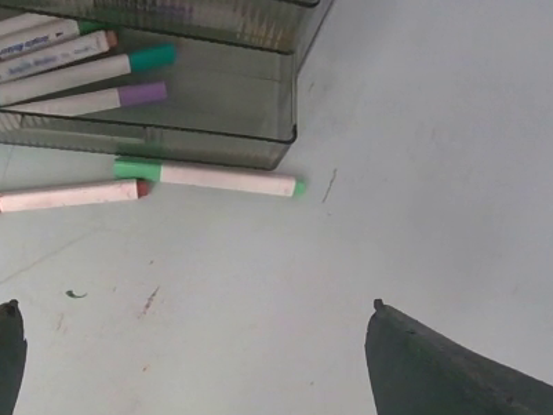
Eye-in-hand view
Q1. If you measured from the camera, would the point at (168, 262) or the point at (371, 61) be closer?
A1. The point at (168, 262).

Q2. What's the camera's distance to the point at (486, 51)?
A2. 45.1 cm.

Q3. How far from the camera would you say the bench located at (494, 193) is?
A3. 42.2 cm.

Q4. What's the camera depth reading for the point at (101, 390)?
A4. 34.0 cm.

Q5. Estimate the camera's range to the point at (192, 281).
A5. 36.8 cm.

Q6. Depth to the point at (29, 229), please.
A6. 35.7 cm.

Q7. From the camera, how far is the point at (210, 280)?
A7. 37.0 cm.

